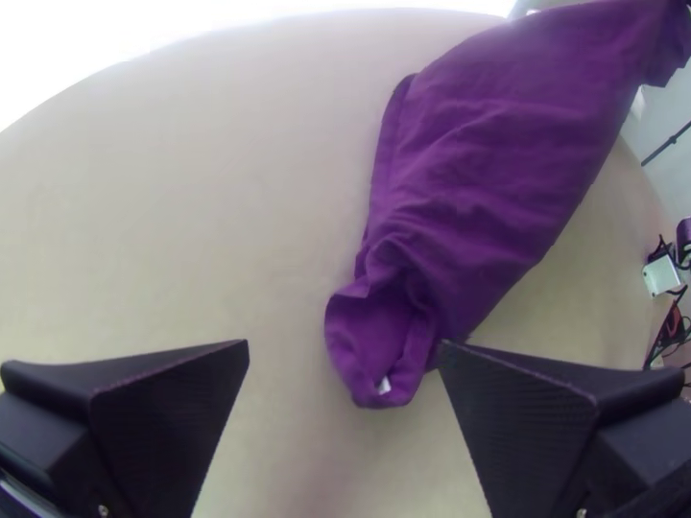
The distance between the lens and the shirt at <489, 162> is 0.214 m.
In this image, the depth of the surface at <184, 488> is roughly 0.063 m.
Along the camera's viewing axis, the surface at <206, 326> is 0.248 m out.
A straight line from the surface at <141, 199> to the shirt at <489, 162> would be 0.309 m long.
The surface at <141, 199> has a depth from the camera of 0.277 m.
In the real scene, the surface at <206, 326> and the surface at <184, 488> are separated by 0.197 m, point to point.
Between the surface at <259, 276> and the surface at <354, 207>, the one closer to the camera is the surface at <259, 276>.
